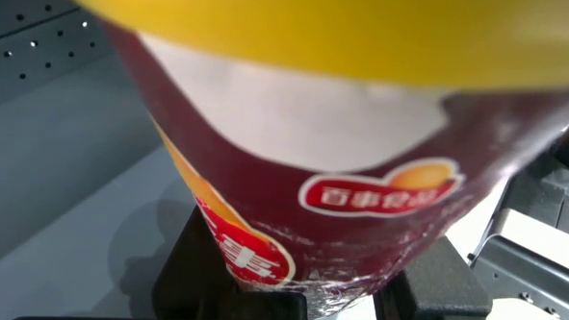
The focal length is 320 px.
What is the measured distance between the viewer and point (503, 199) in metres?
0.42

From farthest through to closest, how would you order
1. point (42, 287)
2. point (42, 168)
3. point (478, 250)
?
point (478, 250) → point (42, 168) → point (42, 287)

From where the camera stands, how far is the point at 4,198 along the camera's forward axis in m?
0.23

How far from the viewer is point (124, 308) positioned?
0.20 meters

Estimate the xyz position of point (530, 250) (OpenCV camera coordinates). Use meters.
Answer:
(0.277, 0.102, 0.360)

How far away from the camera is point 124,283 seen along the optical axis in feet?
0.68

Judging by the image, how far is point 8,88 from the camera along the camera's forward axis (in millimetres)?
287

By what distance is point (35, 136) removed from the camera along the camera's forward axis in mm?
270

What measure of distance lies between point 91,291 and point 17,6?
0.25 m

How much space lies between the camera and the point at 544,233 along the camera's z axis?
373 mm

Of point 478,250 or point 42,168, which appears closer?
point 42,168

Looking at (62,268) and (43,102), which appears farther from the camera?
(43,102)

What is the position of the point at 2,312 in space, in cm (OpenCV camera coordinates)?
(-17.3, 9.4, 18.6)

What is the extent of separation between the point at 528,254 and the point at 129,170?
0.43 m

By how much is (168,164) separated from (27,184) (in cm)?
10.7

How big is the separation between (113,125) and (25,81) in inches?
4.00

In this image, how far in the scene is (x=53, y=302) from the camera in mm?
194

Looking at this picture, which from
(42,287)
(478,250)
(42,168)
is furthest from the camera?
(478,250)

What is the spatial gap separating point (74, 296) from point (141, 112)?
0.17 metres

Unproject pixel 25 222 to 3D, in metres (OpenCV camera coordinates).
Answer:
(-0.188, 0.045, 0.221)

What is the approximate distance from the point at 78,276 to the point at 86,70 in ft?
0.75

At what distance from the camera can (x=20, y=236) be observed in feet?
0.70

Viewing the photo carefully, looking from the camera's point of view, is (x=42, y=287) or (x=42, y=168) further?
(x=42, y=168)
